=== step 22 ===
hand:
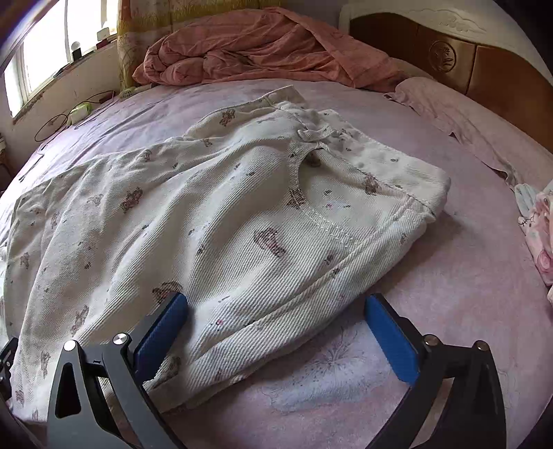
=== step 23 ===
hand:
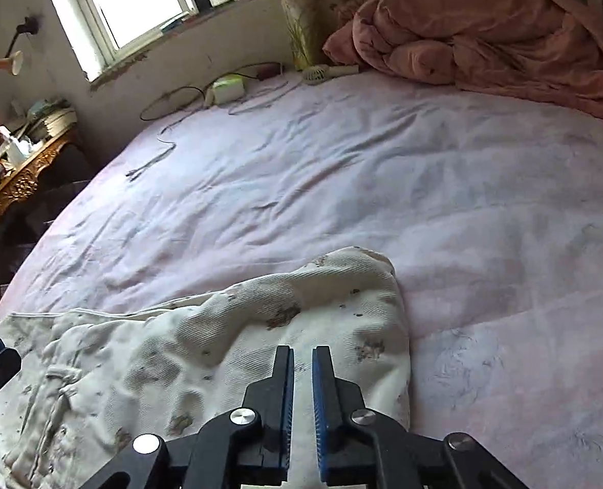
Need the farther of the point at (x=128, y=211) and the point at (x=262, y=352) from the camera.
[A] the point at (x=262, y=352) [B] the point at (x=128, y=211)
[B] the point at (x=128, y=211)
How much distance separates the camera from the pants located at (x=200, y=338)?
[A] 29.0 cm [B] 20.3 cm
[B] 20.3 cm
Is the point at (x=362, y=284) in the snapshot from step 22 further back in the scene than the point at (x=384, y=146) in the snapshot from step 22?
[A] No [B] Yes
[A] No
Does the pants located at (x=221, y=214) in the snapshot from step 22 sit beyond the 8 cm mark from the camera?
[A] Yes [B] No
[A] Yes
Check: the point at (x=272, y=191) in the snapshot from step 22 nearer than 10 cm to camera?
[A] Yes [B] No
[B] No
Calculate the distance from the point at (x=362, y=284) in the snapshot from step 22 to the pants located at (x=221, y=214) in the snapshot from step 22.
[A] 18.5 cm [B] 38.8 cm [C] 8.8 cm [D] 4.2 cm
[C] 8.8 cm
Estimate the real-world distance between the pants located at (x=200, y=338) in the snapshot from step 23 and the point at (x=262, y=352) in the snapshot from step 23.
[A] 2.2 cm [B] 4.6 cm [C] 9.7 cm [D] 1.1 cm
[B] 4.6 cm
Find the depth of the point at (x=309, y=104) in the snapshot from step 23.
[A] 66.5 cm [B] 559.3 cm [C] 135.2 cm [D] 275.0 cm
[A] 66.5 cm
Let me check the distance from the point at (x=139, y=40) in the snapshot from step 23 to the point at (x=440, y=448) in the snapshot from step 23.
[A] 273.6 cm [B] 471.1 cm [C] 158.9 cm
[C] 158.9 cm
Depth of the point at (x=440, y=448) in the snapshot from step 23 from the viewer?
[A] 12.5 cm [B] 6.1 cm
[B] 6.1 cm
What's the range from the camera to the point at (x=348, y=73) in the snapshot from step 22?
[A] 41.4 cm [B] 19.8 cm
[A] 41.4 cm
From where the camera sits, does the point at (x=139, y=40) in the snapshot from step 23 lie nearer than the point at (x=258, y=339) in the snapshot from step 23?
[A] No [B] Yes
[A] No
